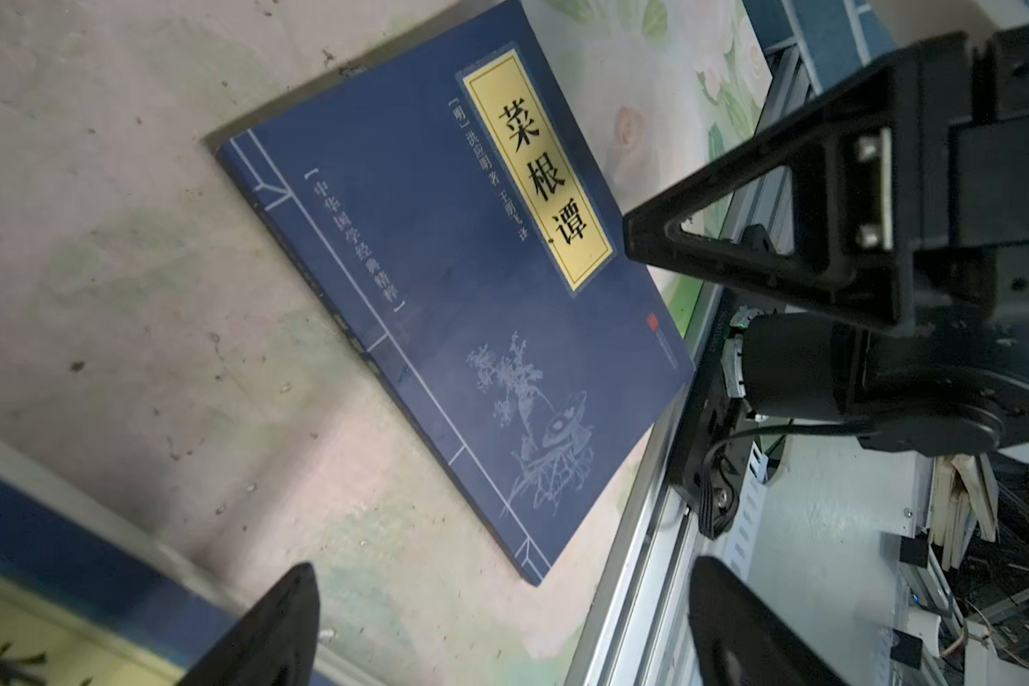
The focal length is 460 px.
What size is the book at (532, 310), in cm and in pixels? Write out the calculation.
Real size ≈ 18.6 cm
Opposite edges: (363, 72), (631, 448)
Size in pixels = √((631 − 363)² + (448 − 72)²) = 462 px
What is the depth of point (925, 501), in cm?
67.0
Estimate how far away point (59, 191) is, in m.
0.111
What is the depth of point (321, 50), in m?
0.154
